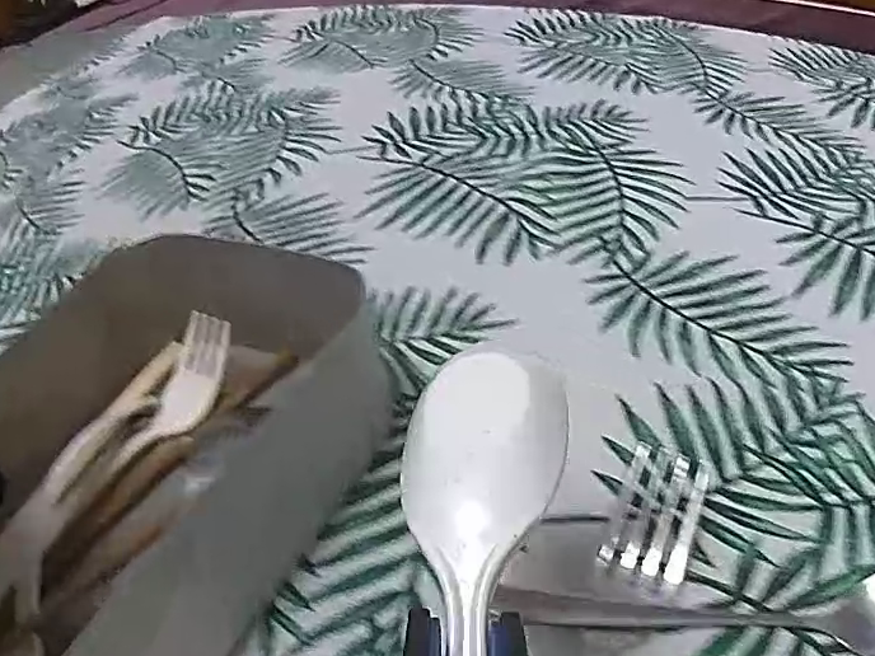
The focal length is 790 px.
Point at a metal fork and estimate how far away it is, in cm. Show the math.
Pixel: (661, 497)
Edges: (616, 506), (696, 532)
Size in pixels = sqrt((696 - 616)**2 + (532 - 506)**2) = 84 px
Actual size ~ 2.6 cm
Depth = focal length * actual size / size in pixels = 790 * 2.6 / 84 = 24.5 cm
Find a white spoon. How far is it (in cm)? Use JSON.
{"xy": [485, 451], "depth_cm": 14.0}
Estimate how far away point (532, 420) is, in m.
0.14
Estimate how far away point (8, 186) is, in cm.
49.1
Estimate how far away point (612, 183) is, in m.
0.37
